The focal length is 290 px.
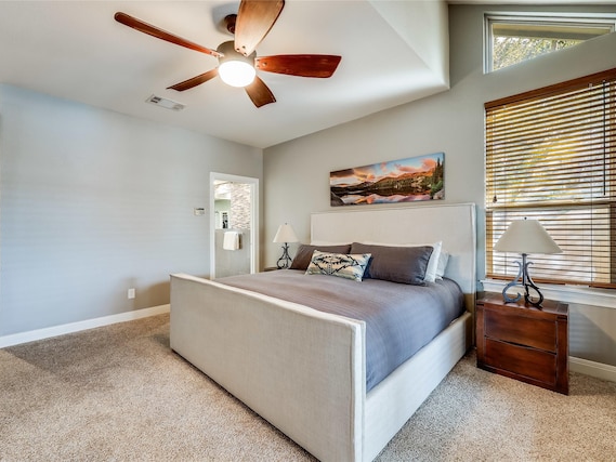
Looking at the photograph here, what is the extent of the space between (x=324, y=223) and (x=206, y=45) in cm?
245

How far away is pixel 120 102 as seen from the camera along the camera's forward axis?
3074mm

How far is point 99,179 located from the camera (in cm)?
322

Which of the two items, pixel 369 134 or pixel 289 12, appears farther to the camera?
pixel 369 134

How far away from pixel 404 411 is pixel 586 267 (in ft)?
6.33

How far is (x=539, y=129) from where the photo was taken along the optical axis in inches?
102

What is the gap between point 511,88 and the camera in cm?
269

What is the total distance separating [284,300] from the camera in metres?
1.83

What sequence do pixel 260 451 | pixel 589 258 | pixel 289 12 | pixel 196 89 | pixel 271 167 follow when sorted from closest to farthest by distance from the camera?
pixel 260 451, pixel 289 12, pixel 589 258, pixel 196 89, pixel 271 167

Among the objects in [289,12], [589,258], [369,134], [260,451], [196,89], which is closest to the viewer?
[260,451]

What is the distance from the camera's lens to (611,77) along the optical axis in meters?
2.27

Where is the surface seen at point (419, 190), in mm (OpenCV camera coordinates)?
(1208, -436, 3245)

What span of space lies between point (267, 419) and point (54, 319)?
2767mm

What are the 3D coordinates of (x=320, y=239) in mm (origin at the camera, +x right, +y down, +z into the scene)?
(168, 121, 4018)

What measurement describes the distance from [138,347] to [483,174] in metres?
3.64

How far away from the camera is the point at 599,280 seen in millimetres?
2331

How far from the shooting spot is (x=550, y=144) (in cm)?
253

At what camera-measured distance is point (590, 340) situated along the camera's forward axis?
2356 millimetres

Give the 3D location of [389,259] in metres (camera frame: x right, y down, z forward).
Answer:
(0.74, 0.26, 2.72)

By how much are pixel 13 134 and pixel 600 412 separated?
512 centimetres

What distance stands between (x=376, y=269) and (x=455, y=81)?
204 cm

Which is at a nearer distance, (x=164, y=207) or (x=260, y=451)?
(x=260, y=451)

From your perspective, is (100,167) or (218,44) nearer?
(218,44)
